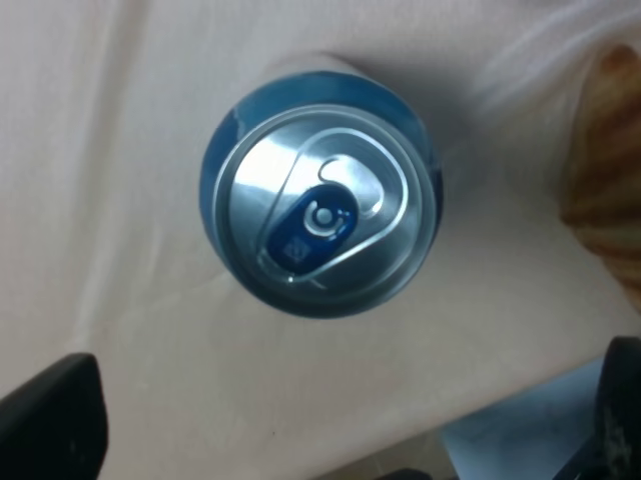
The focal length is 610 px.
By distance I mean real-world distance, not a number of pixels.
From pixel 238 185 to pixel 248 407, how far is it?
0.238 meters

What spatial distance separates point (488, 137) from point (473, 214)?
0.137 feet

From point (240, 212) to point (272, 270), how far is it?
17 mm

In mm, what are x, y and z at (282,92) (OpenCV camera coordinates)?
(-9, -36, 152)

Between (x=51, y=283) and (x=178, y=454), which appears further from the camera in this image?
(x=178, y=454)

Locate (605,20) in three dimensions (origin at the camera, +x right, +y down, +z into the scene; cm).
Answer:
(14.0, -10.6, 30.2)

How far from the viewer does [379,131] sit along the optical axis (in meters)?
0.148

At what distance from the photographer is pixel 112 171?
1.027 ft

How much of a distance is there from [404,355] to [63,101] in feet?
0.745

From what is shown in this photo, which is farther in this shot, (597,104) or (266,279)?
(597,104)

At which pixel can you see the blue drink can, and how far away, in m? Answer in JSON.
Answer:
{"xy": [321, 210], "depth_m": 0.153}

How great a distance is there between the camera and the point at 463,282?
0.342m

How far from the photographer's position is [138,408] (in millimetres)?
357

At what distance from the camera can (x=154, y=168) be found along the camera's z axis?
1.029 ft

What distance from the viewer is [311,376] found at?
1.167 feet

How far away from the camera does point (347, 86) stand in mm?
153

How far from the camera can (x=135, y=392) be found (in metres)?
0.353

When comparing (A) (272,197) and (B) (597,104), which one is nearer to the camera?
(A) (272,197)
